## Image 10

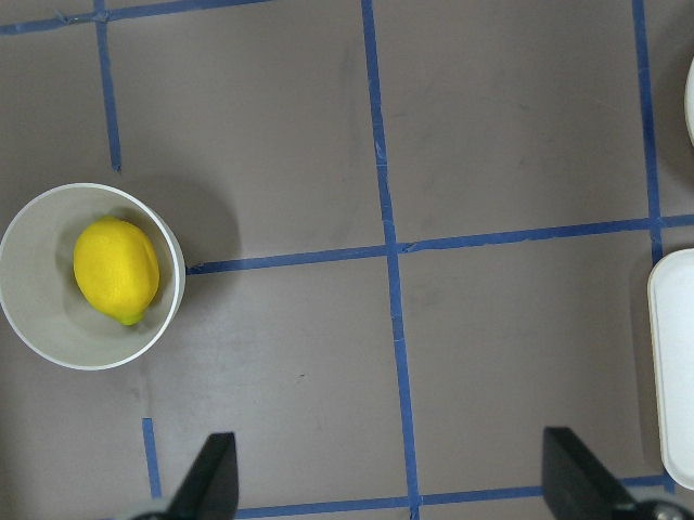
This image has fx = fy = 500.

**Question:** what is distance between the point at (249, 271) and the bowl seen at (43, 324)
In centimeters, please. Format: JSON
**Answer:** {"value_cm": 18.1}

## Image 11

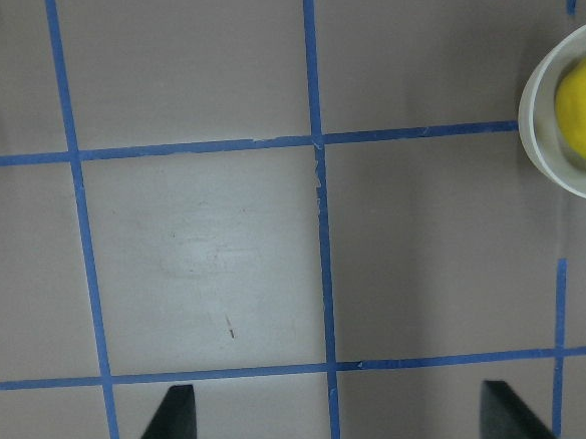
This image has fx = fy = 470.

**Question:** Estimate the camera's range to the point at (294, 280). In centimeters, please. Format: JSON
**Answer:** {"value_cm": 47.8}

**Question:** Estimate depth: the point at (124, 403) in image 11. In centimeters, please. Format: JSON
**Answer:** {"value_cm": 50.4}

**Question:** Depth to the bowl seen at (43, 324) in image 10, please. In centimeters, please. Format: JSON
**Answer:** {"value_cm": 43.4}

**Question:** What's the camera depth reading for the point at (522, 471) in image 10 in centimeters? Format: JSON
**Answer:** {"value_cm": 47.1}

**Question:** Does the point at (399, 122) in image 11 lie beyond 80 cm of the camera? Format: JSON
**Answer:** {"value": false}

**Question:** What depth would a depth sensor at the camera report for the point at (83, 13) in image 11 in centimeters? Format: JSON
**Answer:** {"value_cm": 43.9}

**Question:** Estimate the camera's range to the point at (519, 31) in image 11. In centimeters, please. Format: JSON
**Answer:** {"value_cm": 43.5}

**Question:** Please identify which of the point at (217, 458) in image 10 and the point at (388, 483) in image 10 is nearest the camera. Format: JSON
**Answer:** {"value": "point at (217, 458) in image 10"}

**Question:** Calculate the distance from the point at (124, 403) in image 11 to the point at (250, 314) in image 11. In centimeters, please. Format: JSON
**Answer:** {"value_cm": 17.2}

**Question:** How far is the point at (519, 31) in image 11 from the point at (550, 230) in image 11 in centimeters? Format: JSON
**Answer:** {"value_cm": 19.5}

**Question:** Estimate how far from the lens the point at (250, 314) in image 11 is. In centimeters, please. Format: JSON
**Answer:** {"value_cm": 48.4}

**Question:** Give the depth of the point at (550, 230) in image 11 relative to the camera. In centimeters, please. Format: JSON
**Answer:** {"value_cm": 46.5}

